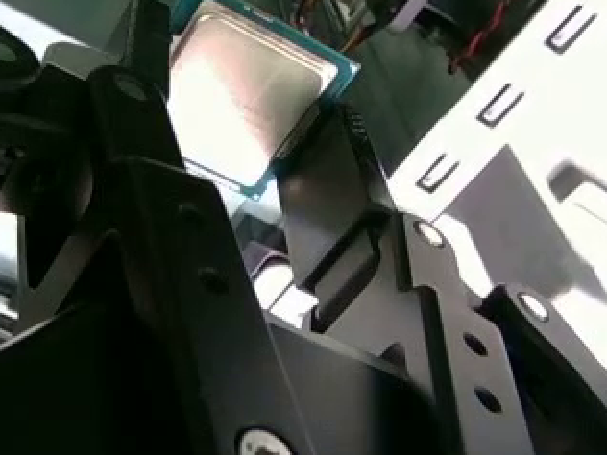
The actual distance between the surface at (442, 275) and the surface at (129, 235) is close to 5 cm.
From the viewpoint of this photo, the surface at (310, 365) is 9 cm away.
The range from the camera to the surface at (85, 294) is 9 cm.
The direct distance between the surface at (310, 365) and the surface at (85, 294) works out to 3 cm.
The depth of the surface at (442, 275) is 12 cm.
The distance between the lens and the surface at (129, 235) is 8 cm.
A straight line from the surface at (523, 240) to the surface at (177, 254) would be 23 cm long.
